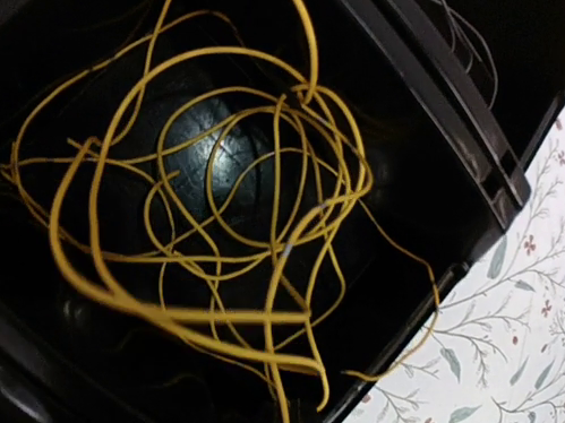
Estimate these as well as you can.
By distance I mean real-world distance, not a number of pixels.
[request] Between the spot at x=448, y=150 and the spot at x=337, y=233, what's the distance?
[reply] ~0.078m
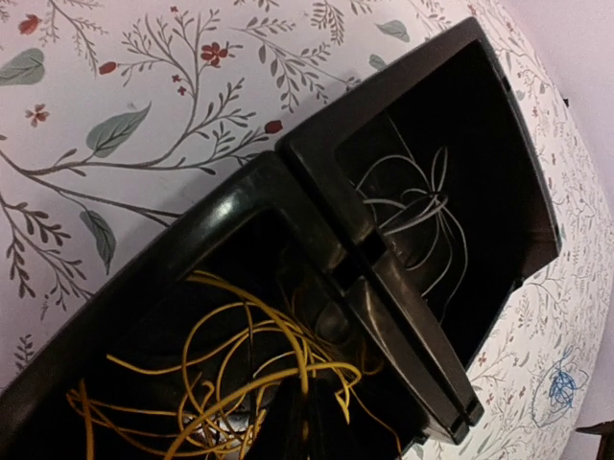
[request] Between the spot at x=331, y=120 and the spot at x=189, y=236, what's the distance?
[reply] ~0.043m
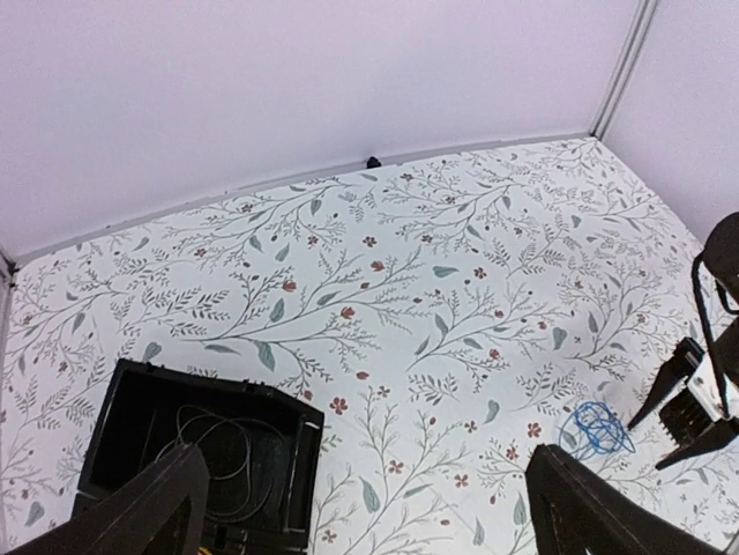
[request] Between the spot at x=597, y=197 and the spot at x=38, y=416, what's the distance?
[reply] ~0.863m
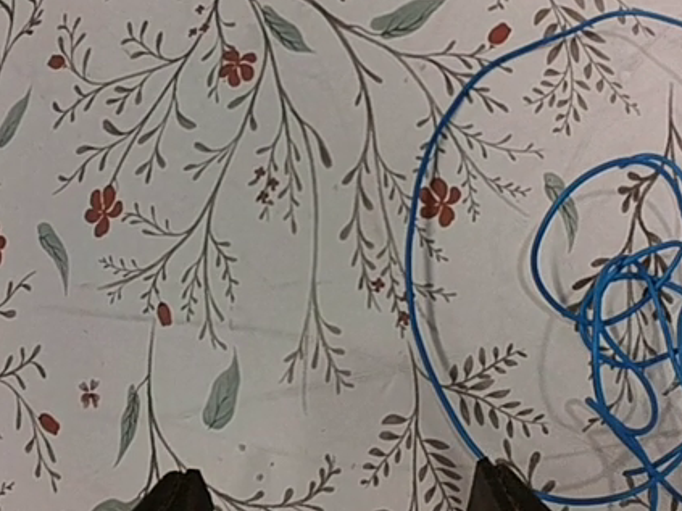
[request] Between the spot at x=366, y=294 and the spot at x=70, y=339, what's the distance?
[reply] ~0.114m
